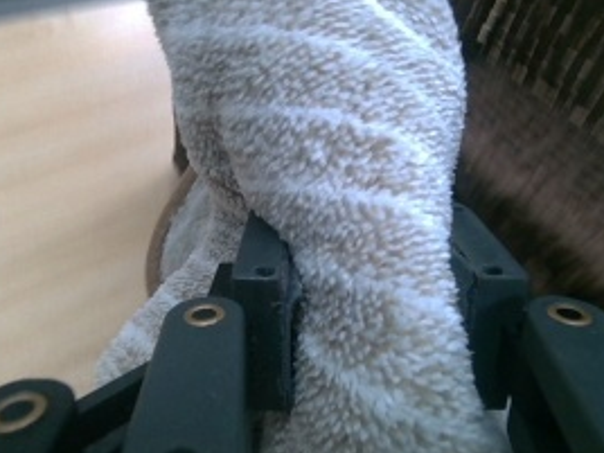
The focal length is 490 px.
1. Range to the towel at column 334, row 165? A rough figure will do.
8 centimeters
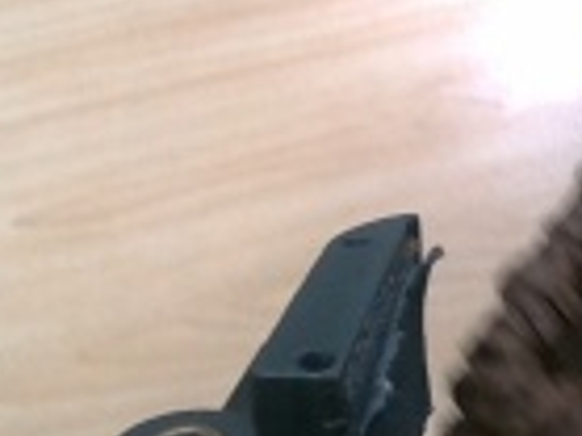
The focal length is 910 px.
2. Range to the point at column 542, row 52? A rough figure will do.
33 centimeters
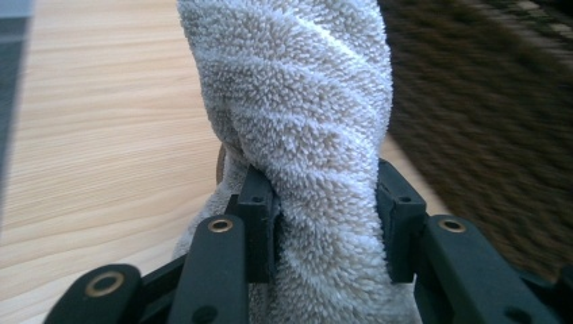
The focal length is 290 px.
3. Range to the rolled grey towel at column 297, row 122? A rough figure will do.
8 centimeters
